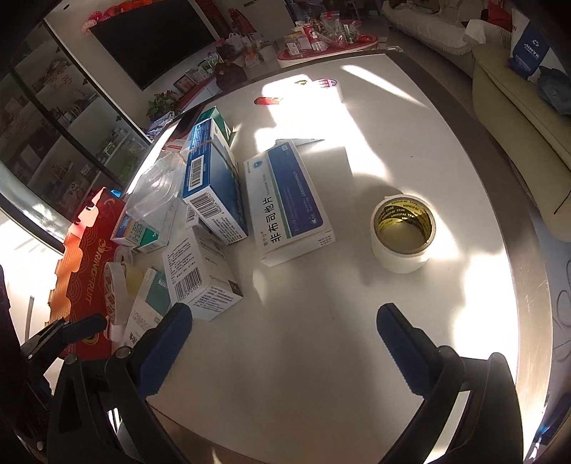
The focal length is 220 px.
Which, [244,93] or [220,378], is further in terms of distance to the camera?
[244,93]

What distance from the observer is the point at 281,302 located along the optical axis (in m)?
0.17

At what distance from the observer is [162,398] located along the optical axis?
0.16 metres

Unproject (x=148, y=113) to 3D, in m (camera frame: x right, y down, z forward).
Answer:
(-1.304, -1.225, 1.533)

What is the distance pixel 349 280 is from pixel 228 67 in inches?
108.89

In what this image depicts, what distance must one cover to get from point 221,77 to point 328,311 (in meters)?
2.75

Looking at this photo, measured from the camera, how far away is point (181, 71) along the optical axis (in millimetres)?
1835

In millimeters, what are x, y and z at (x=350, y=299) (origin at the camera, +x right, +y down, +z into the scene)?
(48, 42, 151)

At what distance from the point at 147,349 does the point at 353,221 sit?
17.0cm

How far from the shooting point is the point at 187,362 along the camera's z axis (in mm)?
175

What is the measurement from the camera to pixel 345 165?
8.29 inches

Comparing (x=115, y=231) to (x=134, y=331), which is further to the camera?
(x=115, y=231)

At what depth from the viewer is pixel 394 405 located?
10.2 cm

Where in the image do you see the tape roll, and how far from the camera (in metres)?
(403,234), 0.157 metres

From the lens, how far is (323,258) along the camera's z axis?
175 millimetres

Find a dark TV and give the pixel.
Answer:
[153,39]

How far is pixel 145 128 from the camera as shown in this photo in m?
1.56

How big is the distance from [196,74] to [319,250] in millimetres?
3000

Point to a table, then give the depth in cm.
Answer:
(321, 357), 13.9 cm

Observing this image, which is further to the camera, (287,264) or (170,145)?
(170,145)
